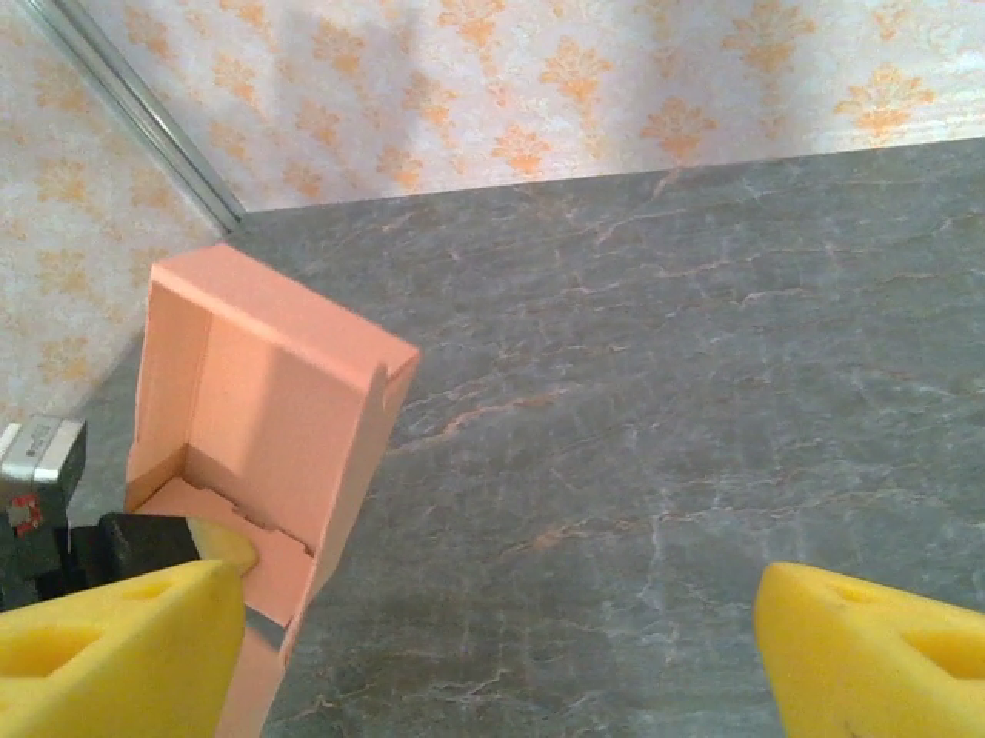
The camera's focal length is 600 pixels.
The camera sees the box located at <262, 400> at a depth of 27.5 cm.
The horizontal offset in the image from the tool tip to the box located at <262, 400> is 10.9 cm to the left.
